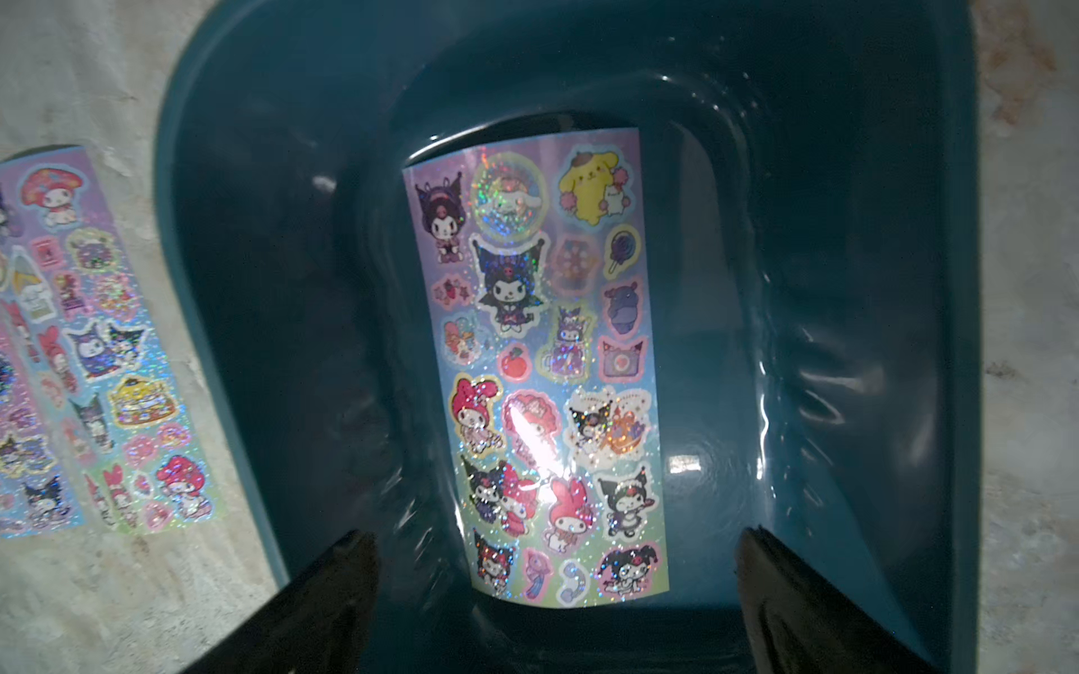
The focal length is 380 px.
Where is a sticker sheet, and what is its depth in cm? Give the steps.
Pixel: (530, 209)
Edges: (518, 140), (580, 607)
Size in pixels = √((580 − 518)² + (607 − 140)²) = 471 px
Actual size ≈ 17.3 cm
Distance from the camera = focal length × actual size / size in pixels = 380 × 17.3 / 471 = 14.0 cm
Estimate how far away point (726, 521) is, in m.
0.146
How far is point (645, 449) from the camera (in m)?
0.145
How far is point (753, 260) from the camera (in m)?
0.126
